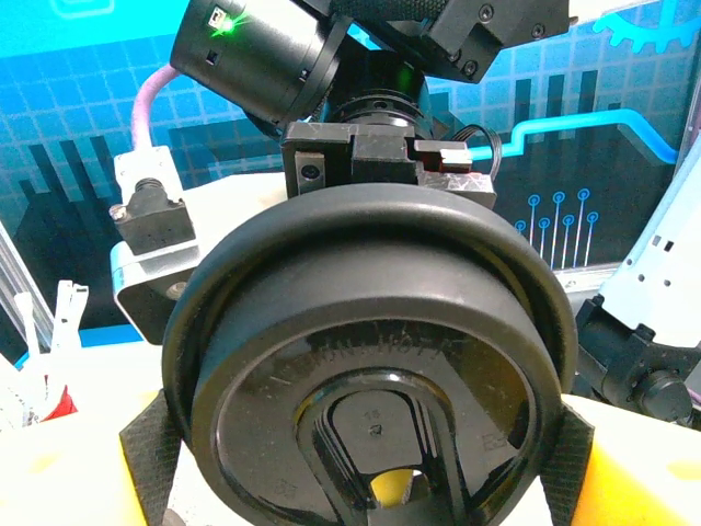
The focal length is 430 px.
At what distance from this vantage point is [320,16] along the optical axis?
0.582 feet

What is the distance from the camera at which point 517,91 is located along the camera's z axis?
0.553m

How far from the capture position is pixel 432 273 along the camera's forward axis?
0.072 m

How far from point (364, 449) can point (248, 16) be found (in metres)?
0.161

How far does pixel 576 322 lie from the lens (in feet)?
1.207

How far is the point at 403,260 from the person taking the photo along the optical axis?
74mm

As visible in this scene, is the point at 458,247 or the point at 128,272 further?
the point at 128,272

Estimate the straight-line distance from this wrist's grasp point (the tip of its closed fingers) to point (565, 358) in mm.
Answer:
48

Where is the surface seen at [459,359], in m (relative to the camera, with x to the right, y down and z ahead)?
(0.020, 0.018, 0.079)

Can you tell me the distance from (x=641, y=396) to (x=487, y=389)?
1.028 feet

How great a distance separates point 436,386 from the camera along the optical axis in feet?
0.271

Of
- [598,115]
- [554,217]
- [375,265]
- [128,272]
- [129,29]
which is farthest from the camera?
[554,217]

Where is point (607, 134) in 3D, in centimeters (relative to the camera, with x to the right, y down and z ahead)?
(35.4, -17.6, 58.2)

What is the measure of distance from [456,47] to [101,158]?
0.574 meters

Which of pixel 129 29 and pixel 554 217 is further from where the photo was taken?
pixel 554 217

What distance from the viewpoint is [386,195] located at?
79 mm

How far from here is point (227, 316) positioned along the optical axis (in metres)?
0.082

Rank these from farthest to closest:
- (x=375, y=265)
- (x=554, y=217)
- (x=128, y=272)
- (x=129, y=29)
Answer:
1. (x=554, y=217)
2. (x=129, y=29)
3. (x=128, y=272)
4. (x=375, y=265)

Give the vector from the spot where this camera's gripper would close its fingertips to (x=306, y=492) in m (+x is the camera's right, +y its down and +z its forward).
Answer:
(-0.012, 0.019, 0.005)

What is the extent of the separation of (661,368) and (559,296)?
0.311 metres

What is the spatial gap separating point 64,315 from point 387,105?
1.202ft

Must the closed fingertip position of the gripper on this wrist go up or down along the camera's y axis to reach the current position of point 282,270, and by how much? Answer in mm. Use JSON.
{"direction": "up", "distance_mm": 33}

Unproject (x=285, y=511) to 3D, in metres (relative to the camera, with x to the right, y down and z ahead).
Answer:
(-0.016, 0.059, 0.101)

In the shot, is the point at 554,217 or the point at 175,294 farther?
the point at 554,217

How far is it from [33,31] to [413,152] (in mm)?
610

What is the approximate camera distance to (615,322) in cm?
33.6

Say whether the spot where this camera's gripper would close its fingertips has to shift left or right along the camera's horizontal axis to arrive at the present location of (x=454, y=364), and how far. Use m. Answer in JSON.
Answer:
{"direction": "right", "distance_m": 0.018}
